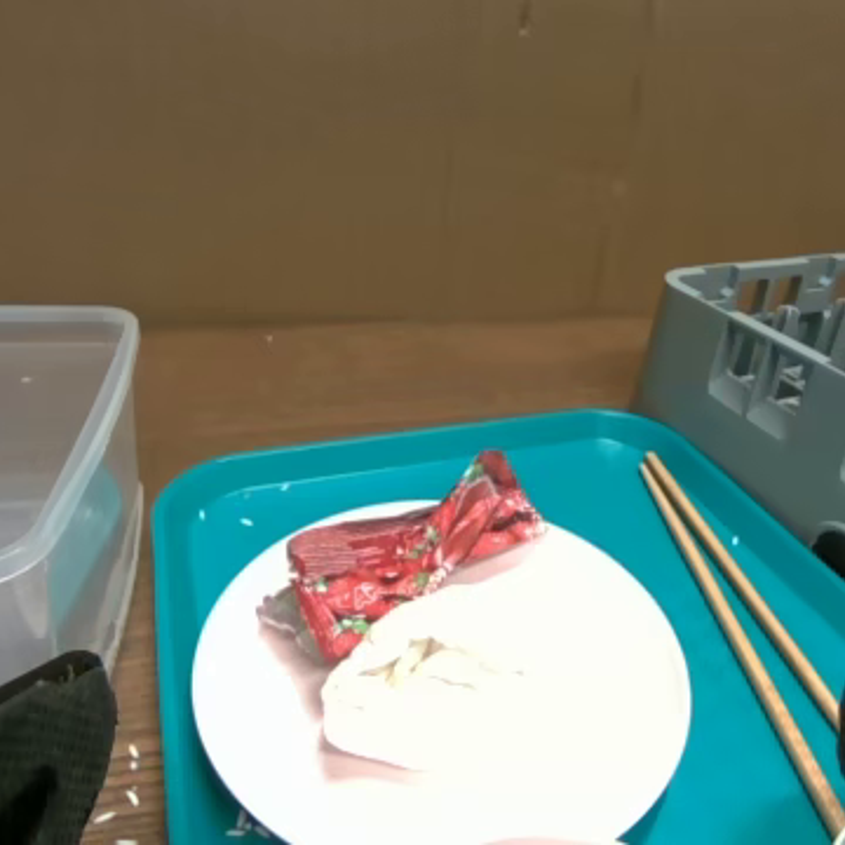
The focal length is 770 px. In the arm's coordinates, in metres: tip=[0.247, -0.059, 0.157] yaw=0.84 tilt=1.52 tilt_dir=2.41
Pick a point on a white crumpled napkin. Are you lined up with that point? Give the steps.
White crumpled napkin: at (421, 681)
Spot straight below the gripper: below the picture
Error right in the picture ≈ -0.007 m
Error up in the picture ≈ 0.123 m
Picture right, in the arm's axes = (cos(yaw), sin(yaw)) = (cos(0.84), sin(0.84)) = (0.667, 0.745)
Picture up, in the arm's axes = (-sin(yaw), cos(yaw)) = (-0.745, 0.667)
Move = error right × picture right + error up × picture up = -0.007 × (0.667, 0.745) + 0.123 × (-0.745, 0.667) = (-0.096, 0.077) m
Target = tip + move = (0.247, -0.059) + (-0.096, 0.077) = (0.151, 0.018) m
Length of the move = √((-0.096)² + 0.077²) = 0.123 m
Lined up (within 0.02 m)? 0.123 ≥ 0.02, so no
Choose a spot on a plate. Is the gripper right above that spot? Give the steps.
Plate: at (548, 691)
Spot straight below the gripper: below the picture
Error right in the picture ≈ 0.043 m
Error up in the picture ≈ 0.145 m
Picture right, in the arm's axes = (cos(yaw), sin(yaw)) = (cos(0.84), sin(0.84)) = (0.667, 0.745)
Picture up, in the arm's axes = (-sin(yaw), cos(yaw)) = (-0.745, 0.667)
Move = error right × picture right + error up × picture up = 0.043 × (0.667, 0.745) + 0.145 × (-0.745, 0.667) = (-0.079, 0.129) m
Target = tip + move = (0.247, -0.059) + (-0.079, 0.129) = (0.168, 0.070) m
Length of the move = √((-0.079)² + 0.129²) = 0.151 m
Lined up (within 0.02 m)? 0.151 ≥ 0.02, so no
